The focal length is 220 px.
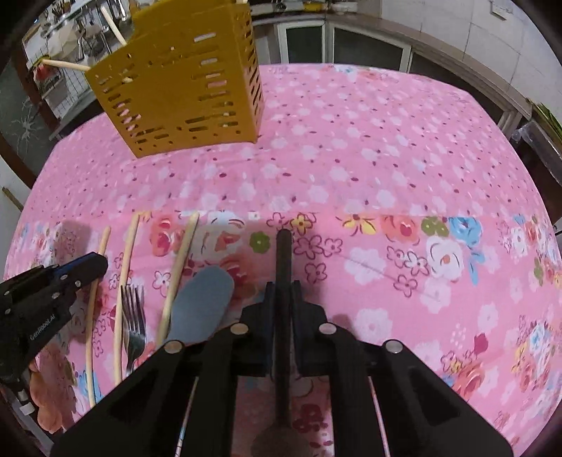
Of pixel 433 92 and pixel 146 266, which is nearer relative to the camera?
pixel 146 266

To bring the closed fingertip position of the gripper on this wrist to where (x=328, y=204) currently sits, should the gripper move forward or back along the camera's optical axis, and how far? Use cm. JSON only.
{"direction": "forward", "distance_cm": 1.9}

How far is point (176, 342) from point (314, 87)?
0.293 meters

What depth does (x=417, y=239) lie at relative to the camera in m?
0.131

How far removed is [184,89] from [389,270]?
8.07 inches

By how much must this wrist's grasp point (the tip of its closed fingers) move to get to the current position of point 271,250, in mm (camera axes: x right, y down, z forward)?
(-7, -25, 8)

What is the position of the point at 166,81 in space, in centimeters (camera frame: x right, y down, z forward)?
(-9.4, -12.2, 12.7)

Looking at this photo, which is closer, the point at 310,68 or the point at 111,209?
the point at 111,209

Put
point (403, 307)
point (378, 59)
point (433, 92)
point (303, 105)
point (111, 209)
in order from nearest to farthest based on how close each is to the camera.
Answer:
point (403, 307), point (111, 209), point (303, 105), point (433, 92), point (378, 59)

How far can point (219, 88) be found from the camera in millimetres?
140

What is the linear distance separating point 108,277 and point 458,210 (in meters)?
0.304

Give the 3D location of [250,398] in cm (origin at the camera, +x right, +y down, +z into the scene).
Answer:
(-1.8, 9.7, 9.7)

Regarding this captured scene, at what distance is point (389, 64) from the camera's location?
2.263 ft

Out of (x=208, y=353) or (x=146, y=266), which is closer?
(x=208, y=353)

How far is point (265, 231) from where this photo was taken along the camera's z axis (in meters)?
0.143

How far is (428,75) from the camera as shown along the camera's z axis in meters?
0.569

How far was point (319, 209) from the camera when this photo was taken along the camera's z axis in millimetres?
147

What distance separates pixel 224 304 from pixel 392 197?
0.140m

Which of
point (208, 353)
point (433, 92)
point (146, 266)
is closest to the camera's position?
point (208, 353)

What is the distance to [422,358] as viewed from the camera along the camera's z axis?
96 millimetres

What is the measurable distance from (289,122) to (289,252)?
137mm

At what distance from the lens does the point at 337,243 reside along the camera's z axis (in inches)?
5.32

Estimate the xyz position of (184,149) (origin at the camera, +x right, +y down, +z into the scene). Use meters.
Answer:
(-0.098, -0.082, 0.193)

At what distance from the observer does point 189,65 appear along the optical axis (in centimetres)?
11.7

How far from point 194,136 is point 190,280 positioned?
13.8 centimetres

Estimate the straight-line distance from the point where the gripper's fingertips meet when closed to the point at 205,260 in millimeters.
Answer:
56

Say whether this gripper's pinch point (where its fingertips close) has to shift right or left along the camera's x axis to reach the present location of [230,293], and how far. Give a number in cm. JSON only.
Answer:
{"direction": "left", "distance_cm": 3.2}
